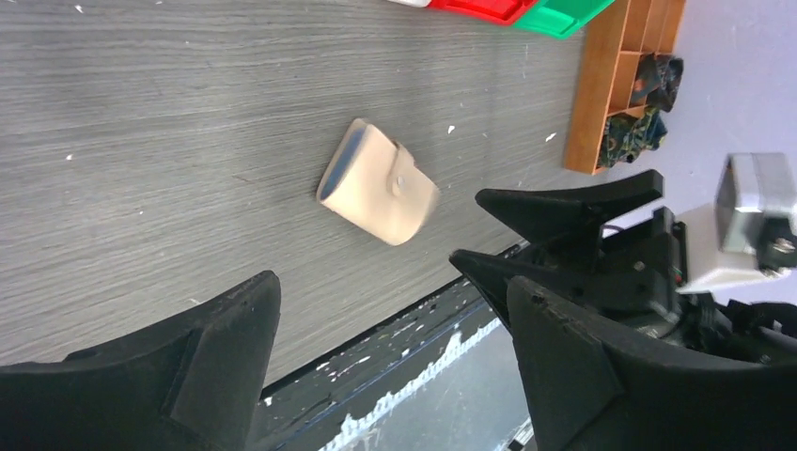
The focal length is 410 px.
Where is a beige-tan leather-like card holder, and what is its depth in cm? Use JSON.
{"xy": [377, 192], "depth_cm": 33.8}
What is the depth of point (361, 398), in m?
0.445
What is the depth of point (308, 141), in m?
0.305
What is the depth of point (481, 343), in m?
0.622
